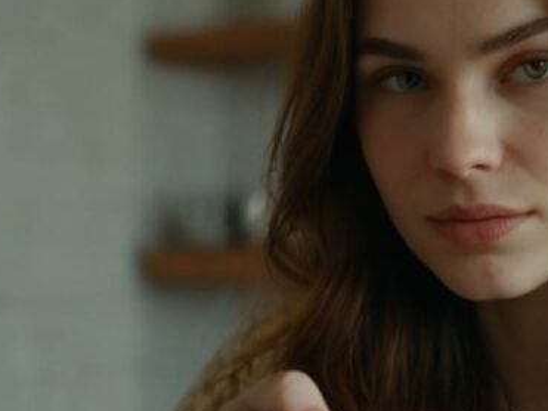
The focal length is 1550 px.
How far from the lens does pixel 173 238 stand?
362cm

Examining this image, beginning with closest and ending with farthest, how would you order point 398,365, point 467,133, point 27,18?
point 467,133 < point 398,365 < point 27,18

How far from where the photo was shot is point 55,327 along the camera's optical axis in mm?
3273

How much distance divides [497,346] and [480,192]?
1.07ft

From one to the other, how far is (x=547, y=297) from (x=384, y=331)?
17cm

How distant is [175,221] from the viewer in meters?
3.62

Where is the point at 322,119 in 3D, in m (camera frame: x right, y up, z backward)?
(0.05, 0.08, -1.51)

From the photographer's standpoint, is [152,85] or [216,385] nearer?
[216,385]

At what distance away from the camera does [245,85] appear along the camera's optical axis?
151 inches

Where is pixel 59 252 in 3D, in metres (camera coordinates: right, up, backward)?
(-0.45, -0.10, -3.28)

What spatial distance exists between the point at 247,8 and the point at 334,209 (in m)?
2.26

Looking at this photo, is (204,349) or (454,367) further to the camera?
(204,349)

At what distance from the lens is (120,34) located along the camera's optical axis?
349cm

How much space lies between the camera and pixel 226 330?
3.70m

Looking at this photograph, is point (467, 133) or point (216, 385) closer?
point (467, 133)

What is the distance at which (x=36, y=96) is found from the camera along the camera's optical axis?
3207 mm

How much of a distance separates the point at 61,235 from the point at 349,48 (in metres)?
1.92

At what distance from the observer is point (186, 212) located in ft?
11.8

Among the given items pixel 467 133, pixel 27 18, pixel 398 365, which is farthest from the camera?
pixel 27 18

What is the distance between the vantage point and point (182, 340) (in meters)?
3.67

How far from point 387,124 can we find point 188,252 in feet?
6.94

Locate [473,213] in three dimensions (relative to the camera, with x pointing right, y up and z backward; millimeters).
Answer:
(170, -7, -1313)

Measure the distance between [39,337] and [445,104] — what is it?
2.03m
